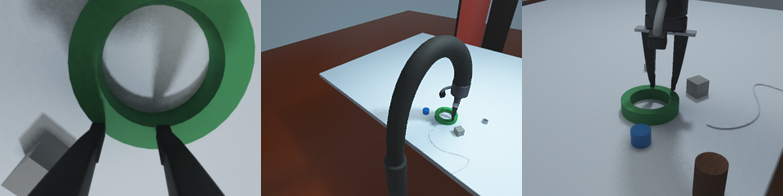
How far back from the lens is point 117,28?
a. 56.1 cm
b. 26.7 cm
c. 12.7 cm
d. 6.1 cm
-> c
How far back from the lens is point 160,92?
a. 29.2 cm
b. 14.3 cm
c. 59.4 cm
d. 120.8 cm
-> b
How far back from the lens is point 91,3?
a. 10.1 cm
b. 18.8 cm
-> a
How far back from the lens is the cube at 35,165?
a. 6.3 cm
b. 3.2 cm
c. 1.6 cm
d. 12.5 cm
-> d
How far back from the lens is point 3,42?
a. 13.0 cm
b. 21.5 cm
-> a
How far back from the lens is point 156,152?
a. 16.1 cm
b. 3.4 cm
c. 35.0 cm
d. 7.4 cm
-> a
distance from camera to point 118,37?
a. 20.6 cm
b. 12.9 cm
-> b
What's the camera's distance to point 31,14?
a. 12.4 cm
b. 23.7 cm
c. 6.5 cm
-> a
